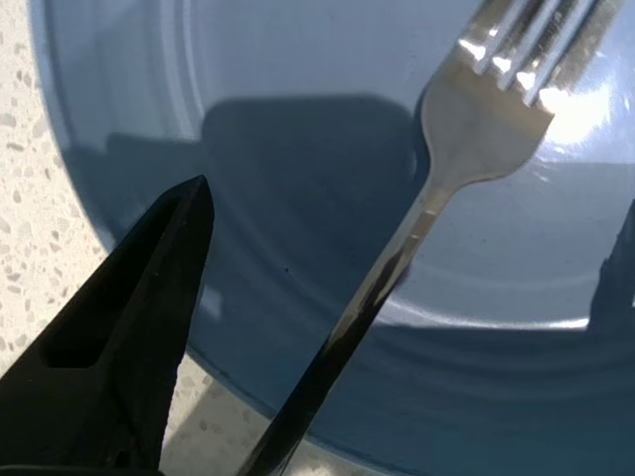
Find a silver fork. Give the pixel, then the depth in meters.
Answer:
(490, 82), 0.119 meters

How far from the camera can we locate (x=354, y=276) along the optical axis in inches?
5.11

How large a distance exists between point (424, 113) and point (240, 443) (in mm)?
94

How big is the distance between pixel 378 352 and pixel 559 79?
2.80 inches

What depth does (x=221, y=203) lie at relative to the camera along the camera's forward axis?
13.0 centimetres

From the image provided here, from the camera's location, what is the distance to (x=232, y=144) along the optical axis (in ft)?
0.43

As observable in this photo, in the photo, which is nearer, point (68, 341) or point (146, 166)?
point (68, 341)

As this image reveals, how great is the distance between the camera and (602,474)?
105 mm

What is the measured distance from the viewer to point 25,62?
0.483ft

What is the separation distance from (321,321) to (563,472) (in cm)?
5.8

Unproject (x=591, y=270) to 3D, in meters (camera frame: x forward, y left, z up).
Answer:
(0.123, -0.062, -0.007)

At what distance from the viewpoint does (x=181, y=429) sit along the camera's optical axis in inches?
5.94

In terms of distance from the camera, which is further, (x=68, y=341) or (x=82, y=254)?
(x=82, y=254)

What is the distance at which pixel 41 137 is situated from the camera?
0.15 m

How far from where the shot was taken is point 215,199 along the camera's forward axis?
129 millimetres

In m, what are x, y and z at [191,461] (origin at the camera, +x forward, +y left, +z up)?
(0.152, 0.032, -0.058)

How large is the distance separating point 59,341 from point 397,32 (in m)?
0.09
